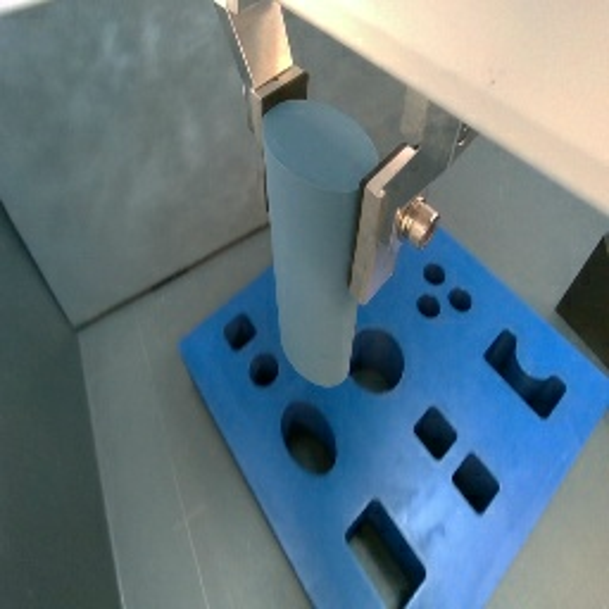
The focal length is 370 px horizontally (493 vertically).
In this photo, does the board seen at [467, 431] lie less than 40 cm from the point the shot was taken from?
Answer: yes
